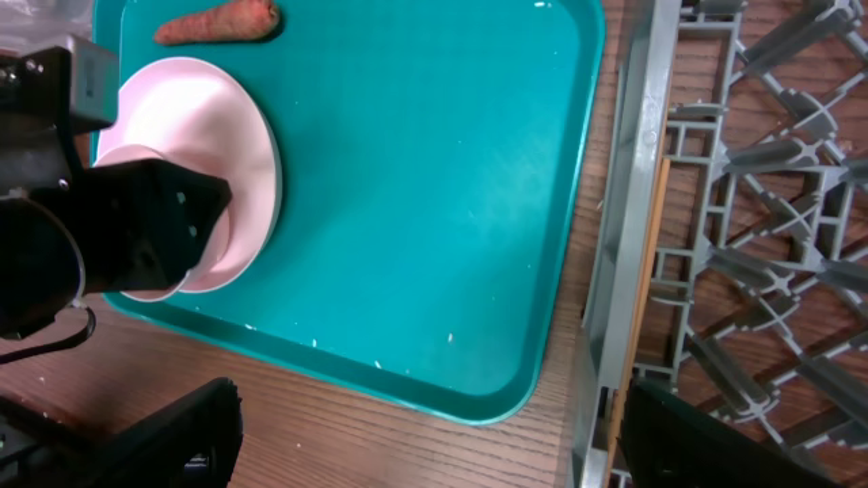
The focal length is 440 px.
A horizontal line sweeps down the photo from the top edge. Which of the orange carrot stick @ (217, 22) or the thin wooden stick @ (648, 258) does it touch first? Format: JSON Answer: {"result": "the orange carrot stick"}
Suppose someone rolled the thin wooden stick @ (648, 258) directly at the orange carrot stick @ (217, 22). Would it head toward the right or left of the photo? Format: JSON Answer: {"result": "left"}
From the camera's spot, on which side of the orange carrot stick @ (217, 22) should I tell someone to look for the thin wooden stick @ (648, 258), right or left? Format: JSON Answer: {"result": "right"}
